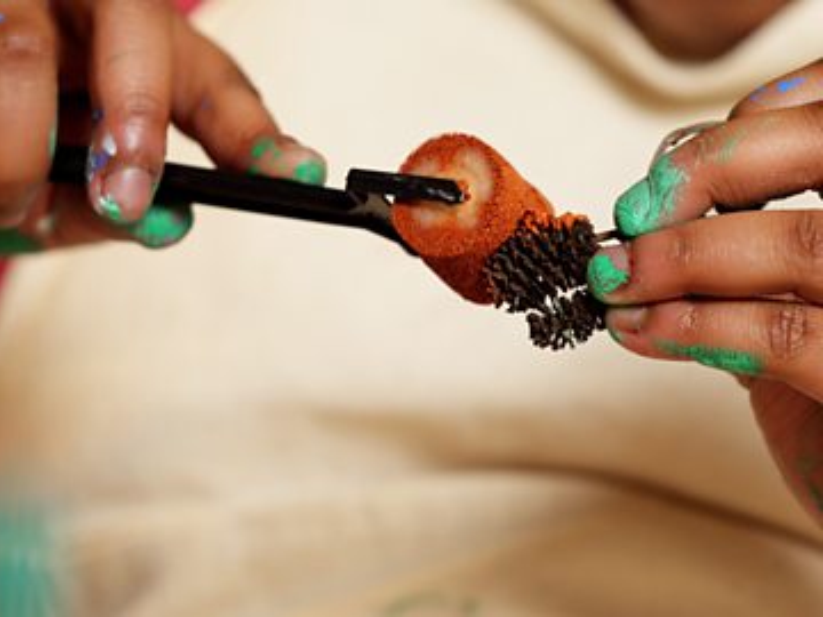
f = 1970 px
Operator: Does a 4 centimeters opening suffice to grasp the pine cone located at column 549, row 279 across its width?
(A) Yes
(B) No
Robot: (A)
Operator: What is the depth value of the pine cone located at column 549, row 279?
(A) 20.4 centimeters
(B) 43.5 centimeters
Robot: (B)
